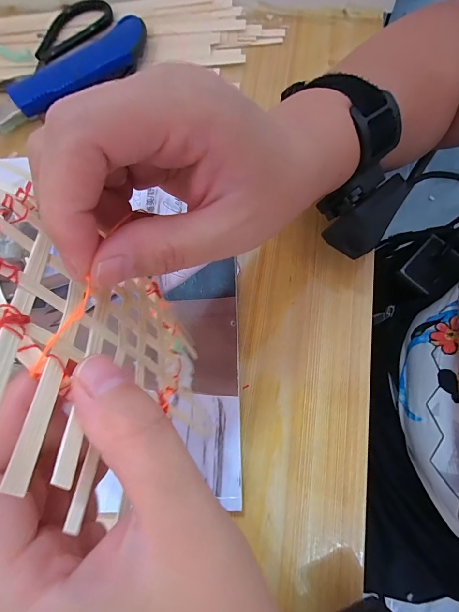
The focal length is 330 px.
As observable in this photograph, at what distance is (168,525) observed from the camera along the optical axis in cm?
8.5

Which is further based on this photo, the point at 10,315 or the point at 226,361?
the point at 226,361

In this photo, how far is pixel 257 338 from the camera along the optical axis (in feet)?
0.780

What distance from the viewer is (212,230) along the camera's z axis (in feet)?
0.406

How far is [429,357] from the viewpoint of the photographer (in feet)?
0.926

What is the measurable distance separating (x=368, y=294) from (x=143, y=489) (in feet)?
0.693

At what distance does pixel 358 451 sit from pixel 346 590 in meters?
0.077

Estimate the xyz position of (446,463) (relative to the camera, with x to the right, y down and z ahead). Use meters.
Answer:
(0.174, 0.127, 0.254)

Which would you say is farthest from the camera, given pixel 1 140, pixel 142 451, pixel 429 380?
pixel 1 140

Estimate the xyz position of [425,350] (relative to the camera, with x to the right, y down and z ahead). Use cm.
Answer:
(17.4, 4.1, 28.8)

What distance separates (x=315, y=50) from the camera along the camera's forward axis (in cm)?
33.6

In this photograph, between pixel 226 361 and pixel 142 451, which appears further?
pixel 226 361

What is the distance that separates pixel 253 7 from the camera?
1.153ft

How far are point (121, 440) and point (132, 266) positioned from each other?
57mm

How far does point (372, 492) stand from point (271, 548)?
20.2cm

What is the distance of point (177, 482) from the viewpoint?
0.292 feet

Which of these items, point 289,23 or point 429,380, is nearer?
point 429,380

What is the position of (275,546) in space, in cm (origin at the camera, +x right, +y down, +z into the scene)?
(2.9, 14.9, 19.3)

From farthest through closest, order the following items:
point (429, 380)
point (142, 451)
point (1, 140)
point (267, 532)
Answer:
point (1, 140) → point (429, 380) → point (267, 532) → point (142, 451)

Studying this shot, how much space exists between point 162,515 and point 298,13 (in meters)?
0.445

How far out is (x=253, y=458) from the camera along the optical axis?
0.209m

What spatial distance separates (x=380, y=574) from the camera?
347 mm

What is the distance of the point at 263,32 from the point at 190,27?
0.238 feet
